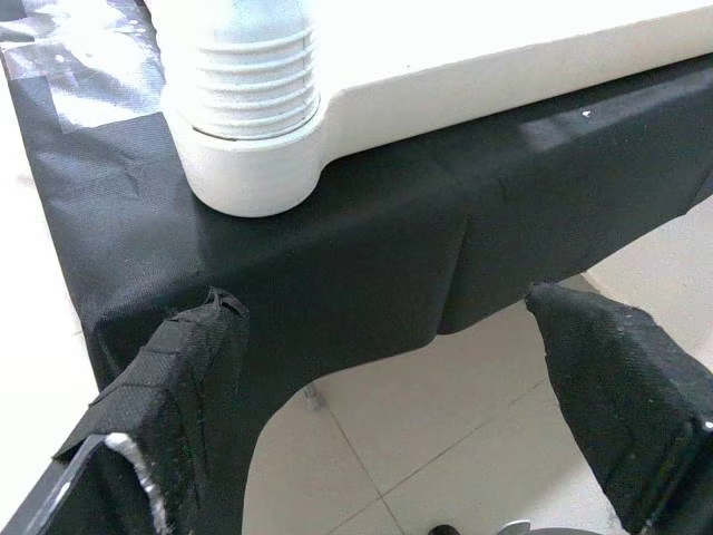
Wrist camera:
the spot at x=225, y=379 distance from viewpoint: 88 mm.
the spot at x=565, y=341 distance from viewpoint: 89 mm.
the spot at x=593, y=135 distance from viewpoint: 254 mm.
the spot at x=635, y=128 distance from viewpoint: 267 mm.
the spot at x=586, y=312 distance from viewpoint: 84 mm.
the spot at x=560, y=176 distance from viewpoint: 255 mm.
